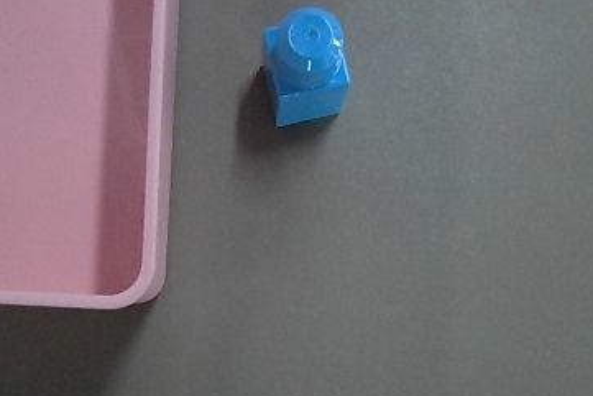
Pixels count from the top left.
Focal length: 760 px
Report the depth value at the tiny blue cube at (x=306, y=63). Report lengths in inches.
The tiny blue cube at (x=306, y=63) lies at roughly 11.8 inches from the camera.
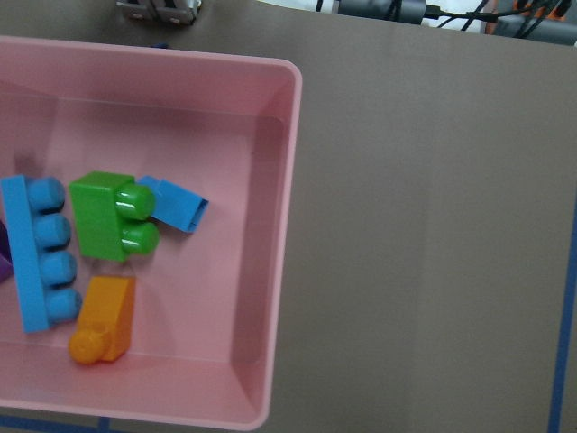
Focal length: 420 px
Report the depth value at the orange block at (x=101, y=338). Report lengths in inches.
The orange block at (x=101, y=338) lies at roughly 12.8 inches from the camera.
